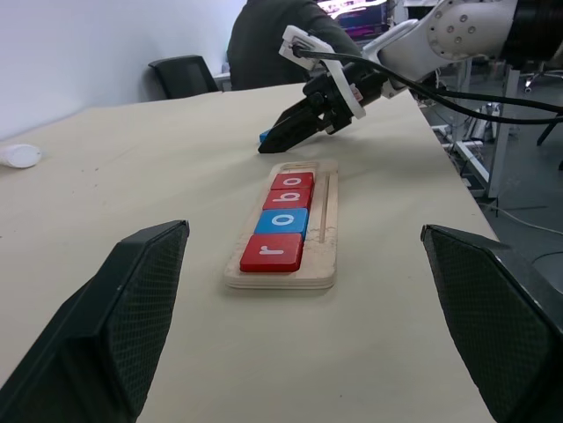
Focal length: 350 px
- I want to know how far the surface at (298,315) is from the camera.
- I'd estimate 6.6 in.
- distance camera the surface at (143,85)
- I'd estimate 42.8 in.
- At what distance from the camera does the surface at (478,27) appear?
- The depth is 10.8 in.
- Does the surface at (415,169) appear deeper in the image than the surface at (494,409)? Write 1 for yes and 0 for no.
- 1
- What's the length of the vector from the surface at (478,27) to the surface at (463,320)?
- About 11.2 in.
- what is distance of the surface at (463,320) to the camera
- About 3.2 in from the camera.
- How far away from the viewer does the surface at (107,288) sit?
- 2.5 in, roughly.
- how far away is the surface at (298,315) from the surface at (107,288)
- About 4.7 in apart.
